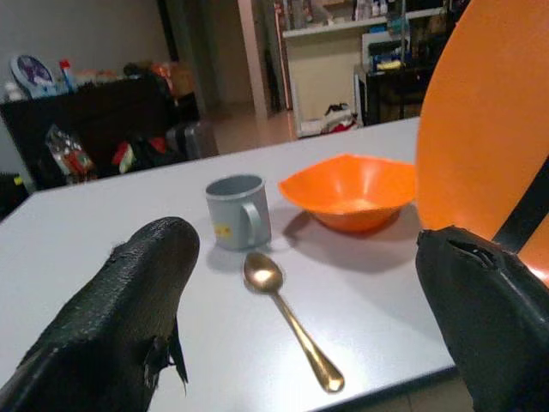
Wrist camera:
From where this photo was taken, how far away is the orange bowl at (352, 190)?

Its depth is about 526 millimetres.

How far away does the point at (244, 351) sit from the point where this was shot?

Maybe 304 millimetres.

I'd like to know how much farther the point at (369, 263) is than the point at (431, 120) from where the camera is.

Looks like 116 millimetres.

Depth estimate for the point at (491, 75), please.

That's 240 millimetres.

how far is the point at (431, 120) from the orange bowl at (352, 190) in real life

Around 258 millimetres, point to point.

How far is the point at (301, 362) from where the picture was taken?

I'd estimate 284 millimetres.

